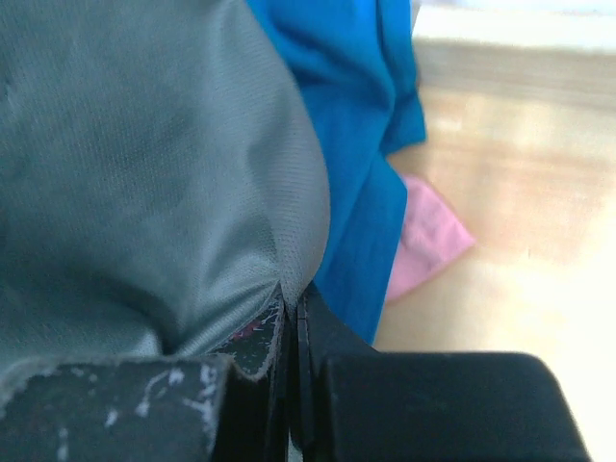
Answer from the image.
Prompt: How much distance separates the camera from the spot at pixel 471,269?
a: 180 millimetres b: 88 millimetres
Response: a: 180 millimetres

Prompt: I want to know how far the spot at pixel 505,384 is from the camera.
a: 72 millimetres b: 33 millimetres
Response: b: 33 millimetres

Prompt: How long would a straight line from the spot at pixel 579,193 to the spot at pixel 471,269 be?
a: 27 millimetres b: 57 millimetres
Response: b: 57 millimetres

